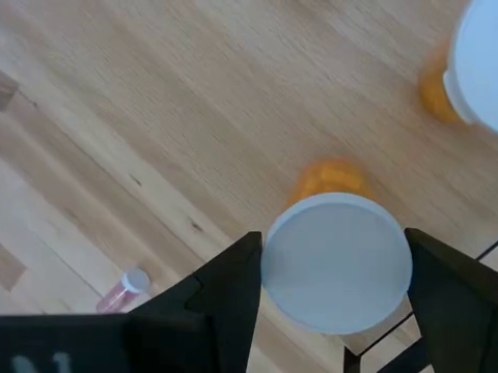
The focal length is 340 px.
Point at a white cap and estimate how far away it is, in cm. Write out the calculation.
Location: (337, 260)
Edge pixels: (261, 263), (411, 263)
Apparent span = 411 - 261 = 150 px
Actual span: about 4.2 cm
Distance from the camera = focal length * actual span / apparent span = 340 * 4.2 / 150 = 9.5 cm
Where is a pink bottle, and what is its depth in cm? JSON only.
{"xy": [132, 285], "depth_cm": 34.1}
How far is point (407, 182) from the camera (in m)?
0.15
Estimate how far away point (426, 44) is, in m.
0.14
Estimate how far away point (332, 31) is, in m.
0.14
